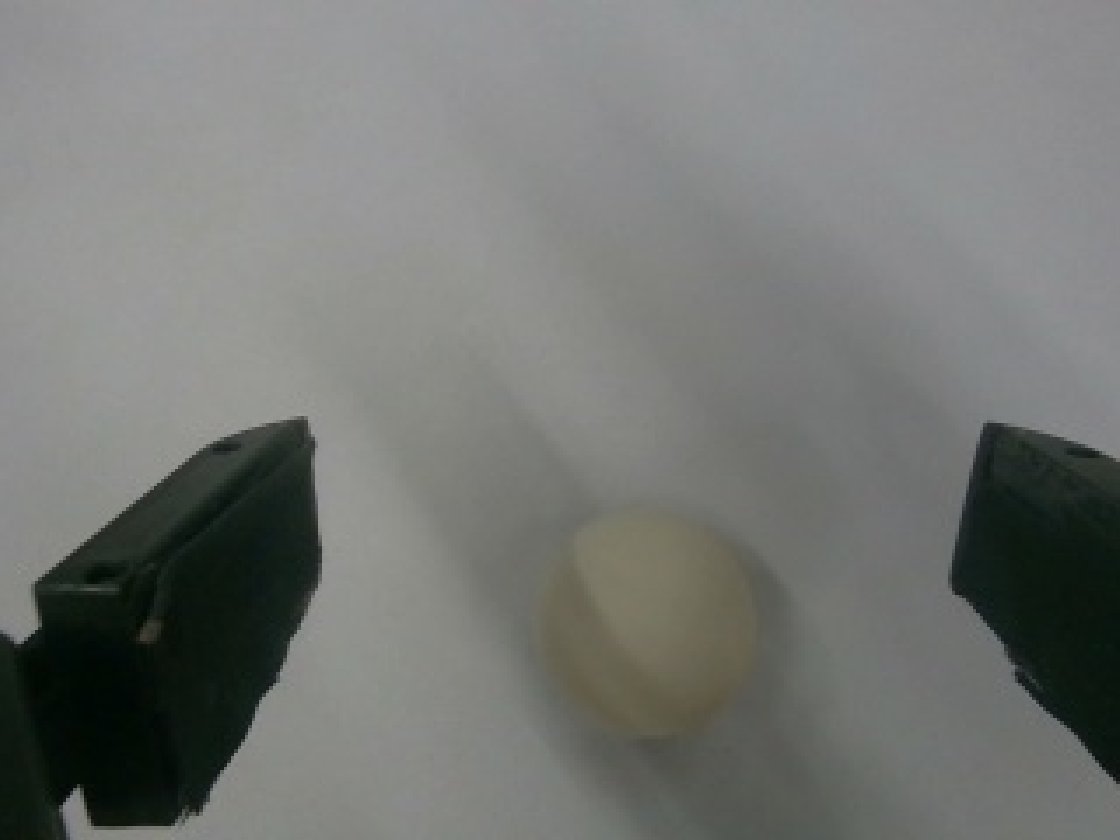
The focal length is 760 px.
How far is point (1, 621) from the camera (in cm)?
16.4
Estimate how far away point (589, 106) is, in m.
0.189
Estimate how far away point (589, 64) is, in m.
0.191
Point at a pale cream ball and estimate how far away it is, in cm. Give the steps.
Location: (645, 603)
Edges: (647, 512), (647, 736)
Apparent size = 736 − 512 = 224 px
Actual size ≈ 3.8 cm
Depth = focal length × actual size ÷ apparent size = 760 × 3.8 ÷ 224 = 12.9 cm
